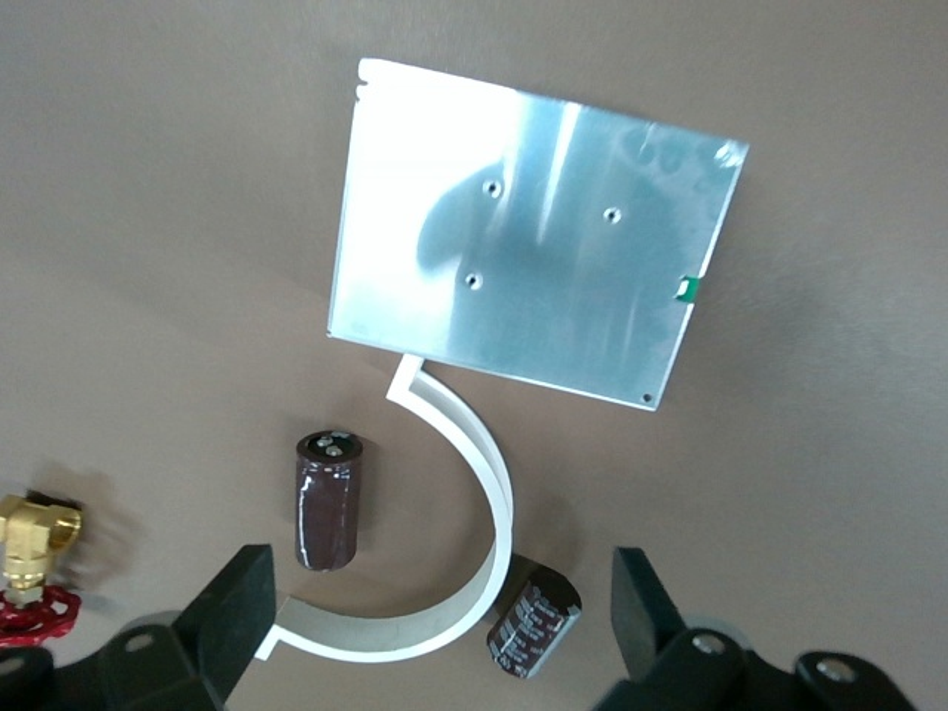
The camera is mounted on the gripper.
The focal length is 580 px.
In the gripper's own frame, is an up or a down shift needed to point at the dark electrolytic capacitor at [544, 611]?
down
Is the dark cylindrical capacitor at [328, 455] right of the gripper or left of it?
left
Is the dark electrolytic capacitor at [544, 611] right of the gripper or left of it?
right
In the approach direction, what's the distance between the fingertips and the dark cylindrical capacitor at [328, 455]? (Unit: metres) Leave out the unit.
0.098
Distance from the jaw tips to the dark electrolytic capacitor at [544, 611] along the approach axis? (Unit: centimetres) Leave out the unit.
9.9
